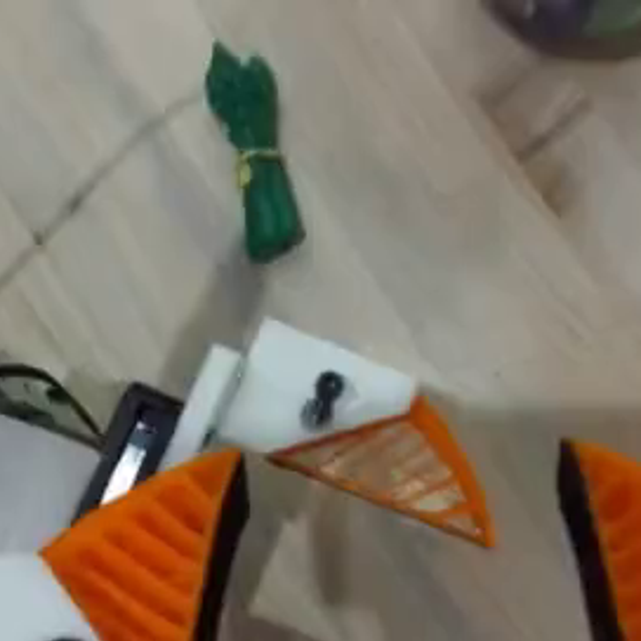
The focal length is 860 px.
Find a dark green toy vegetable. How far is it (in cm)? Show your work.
Location: (239, 81)
Endpoints: (234, 54), (275, 258)
Size in the image = sqrt((275 - 234)^2 + (258 - 54)^2) = 208 px
Real size: about 10.0 cm
Depth = focal length * real size / size in the image = 860 * 10.0 / 208 = 41.3 cm
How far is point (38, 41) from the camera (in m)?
0.45
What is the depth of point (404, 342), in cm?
43.9
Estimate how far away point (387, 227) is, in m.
0.44
